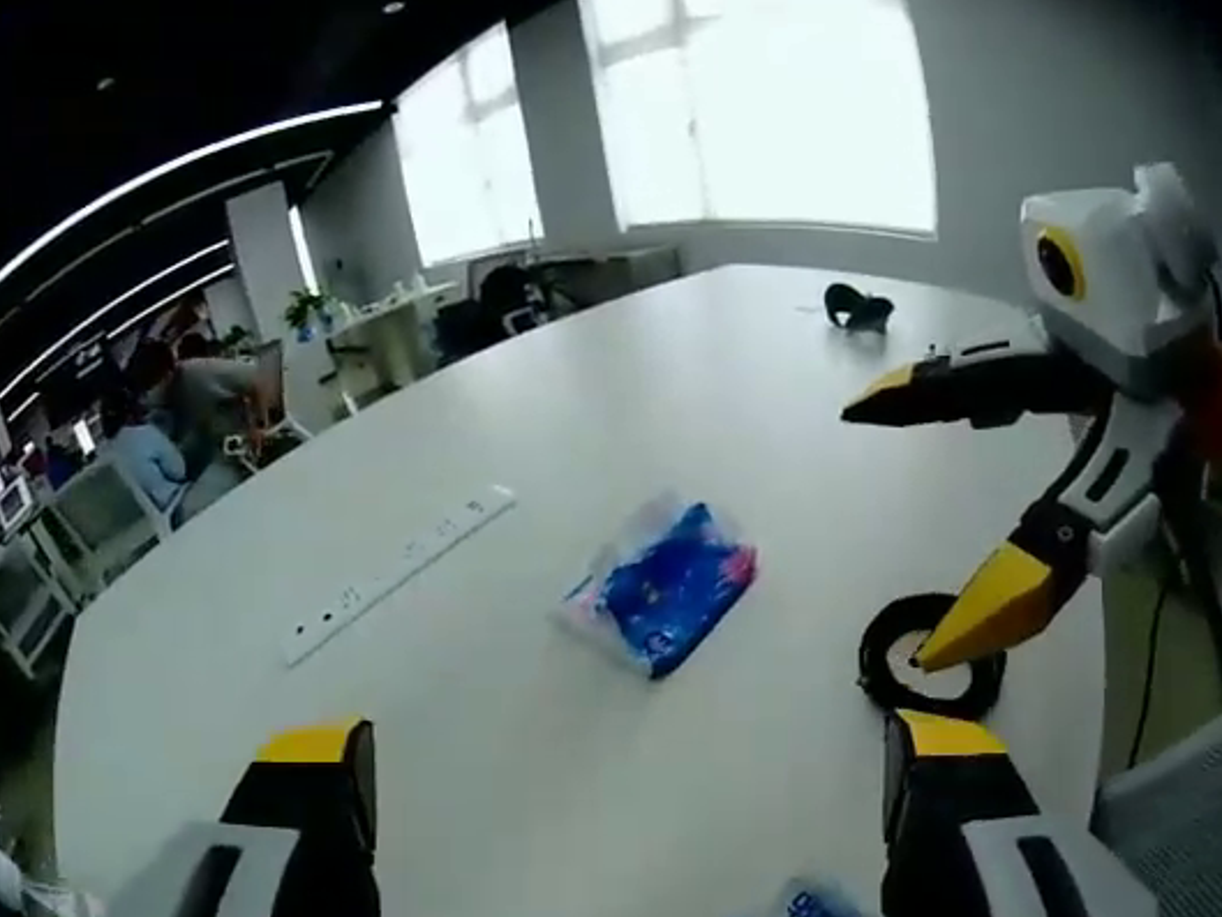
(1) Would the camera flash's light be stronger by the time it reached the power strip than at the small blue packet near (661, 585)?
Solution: No
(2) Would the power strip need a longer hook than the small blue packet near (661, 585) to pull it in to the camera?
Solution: Yes
